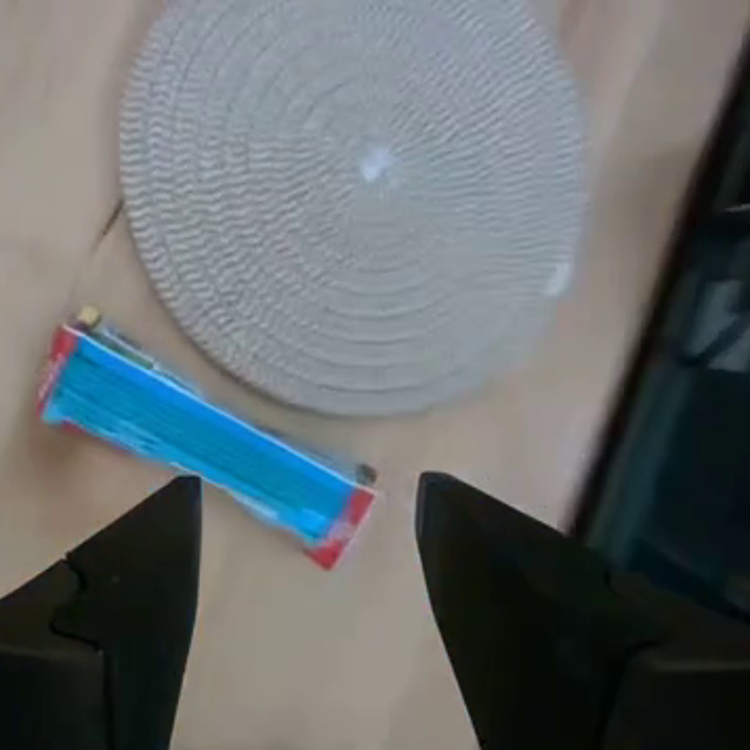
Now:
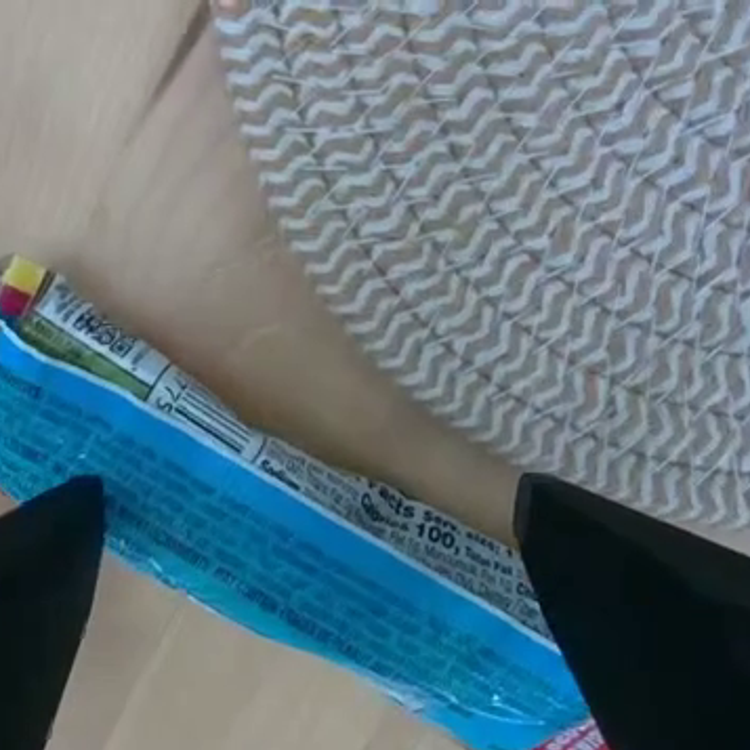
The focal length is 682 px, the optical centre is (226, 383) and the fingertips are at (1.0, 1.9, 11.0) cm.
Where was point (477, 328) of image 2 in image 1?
[241, 329]
